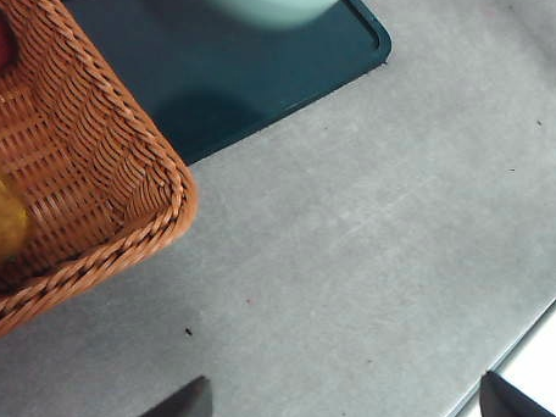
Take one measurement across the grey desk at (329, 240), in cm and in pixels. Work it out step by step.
True span ≈ 24.9 cm
Endpoints: (236, 144), (471, 387)
Span in the image = √((471 − 236)² + (387 − 144)²) = 338 px
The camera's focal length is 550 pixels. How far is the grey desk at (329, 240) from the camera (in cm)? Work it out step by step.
Depth = focal length × true span / span in the image = 550 × 24.9 / 338 = 40.5 cm
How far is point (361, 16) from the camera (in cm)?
50.3
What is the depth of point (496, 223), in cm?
47.5
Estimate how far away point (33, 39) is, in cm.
33.7
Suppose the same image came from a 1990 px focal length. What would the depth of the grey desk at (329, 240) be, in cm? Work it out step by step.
Depth = focal length × true span / span in the image = 1990 × 24.9 / 338 = 146.6 cm
